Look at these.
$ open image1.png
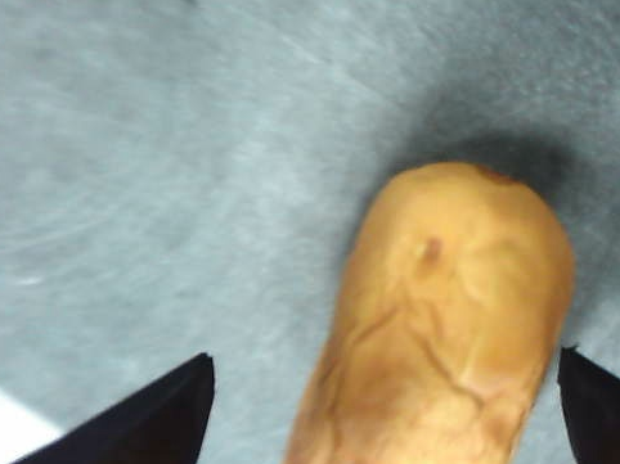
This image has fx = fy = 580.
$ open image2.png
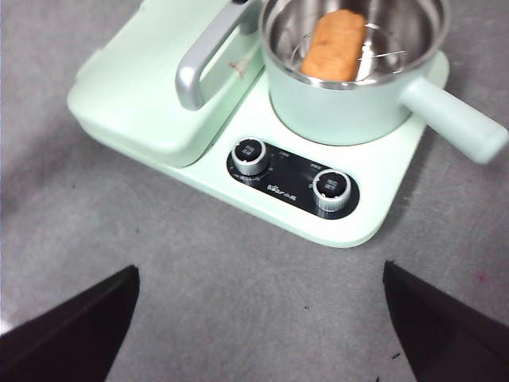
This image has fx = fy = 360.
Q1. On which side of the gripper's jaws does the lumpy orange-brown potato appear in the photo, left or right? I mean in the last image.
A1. right

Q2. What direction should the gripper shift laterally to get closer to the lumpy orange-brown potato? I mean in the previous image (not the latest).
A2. right

